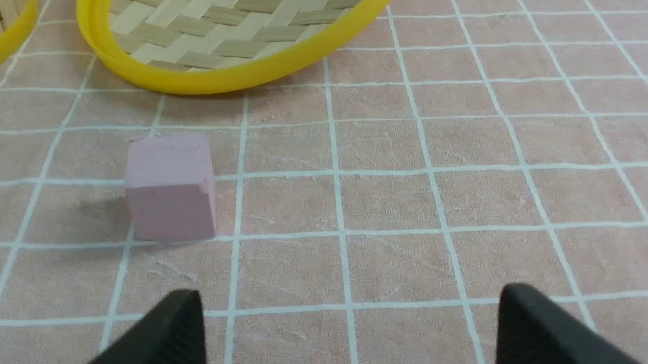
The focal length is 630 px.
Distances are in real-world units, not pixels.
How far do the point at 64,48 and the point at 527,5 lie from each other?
0.309 meters

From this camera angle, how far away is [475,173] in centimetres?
31.2

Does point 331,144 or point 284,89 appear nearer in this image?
point 331,144

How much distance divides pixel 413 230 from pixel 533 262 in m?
0.053

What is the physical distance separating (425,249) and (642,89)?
182 mm

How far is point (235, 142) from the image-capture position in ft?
1.081

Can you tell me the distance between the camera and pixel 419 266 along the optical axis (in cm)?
27.1

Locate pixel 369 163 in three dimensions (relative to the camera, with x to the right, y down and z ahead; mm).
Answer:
(23, -10, 318)

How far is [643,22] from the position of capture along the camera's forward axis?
0.417m

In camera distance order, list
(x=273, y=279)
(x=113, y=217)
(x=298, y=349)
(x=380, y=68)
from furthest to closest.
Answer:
(x=380, y=68), (x=113, y=217), (x=273, y=279), (x=298, y=349)

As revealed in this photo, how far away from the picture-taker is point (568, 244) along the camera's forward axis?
279 millimetres

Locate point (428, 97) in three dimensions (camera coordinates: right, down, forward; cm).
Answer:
(6.0, -4.9, 35.8)

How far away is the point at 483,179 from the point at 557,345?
0.734 ft

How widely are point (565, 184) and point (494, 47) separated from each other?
126 millimetres

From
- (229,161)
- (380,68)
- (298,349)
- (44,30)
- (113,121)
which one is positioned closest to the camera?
(298,349)

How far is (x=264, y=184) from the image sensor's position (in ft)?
1.007

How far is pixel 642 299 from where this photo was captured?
25.8 cm

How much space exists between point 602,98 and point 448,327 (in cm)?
18.5

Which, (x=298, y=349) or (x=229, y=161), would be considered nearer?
(x=298, y=349)

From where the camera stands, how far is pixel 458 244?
10.99 inches

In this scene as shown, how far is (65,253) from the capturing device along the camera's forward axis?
0.904ft

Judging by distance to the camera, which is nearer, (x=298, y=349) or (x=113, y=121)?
(x=298, y=349)

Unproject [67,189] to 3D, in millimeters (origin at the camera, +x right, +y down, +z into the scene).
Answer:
(-124, 4, 304)
